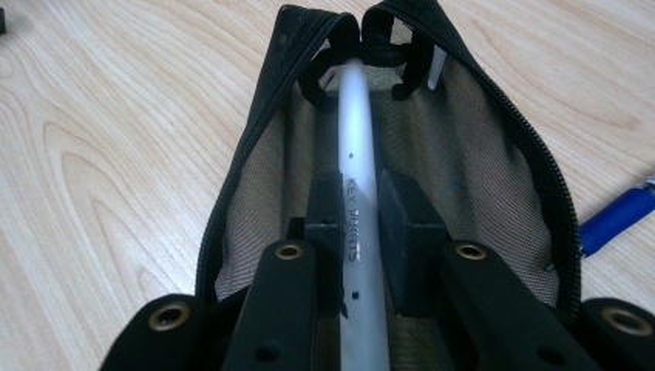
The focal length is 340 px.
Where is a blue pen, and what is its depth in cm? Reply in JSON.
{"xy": [634, 204], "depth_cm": 14.0}
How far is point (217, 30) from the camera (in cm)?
21.3
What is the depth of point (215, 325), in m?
0.063
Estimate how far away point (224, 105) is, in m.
0.192
